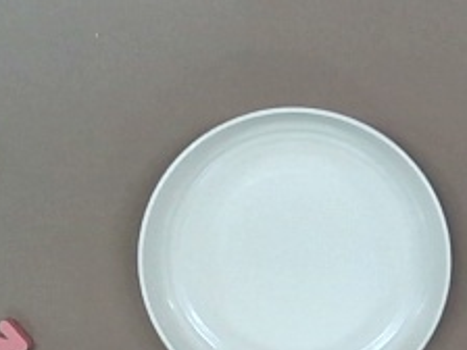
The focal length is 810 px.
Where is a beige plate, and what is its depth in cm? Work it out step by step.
Position in the image: (292, 261)
Edge pixels: (138, 261), (453, 261)
Apparent span = 453 - 138 = 315 px
Actual span: about 20.0 cm
Depth = focal length * actual span / apparent span = 810 * 20.0 / 315 = 51.4 cm
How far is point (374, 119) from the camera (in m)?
0.515
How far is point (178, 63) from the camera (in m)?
0.506
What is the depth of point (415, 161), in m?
0.521
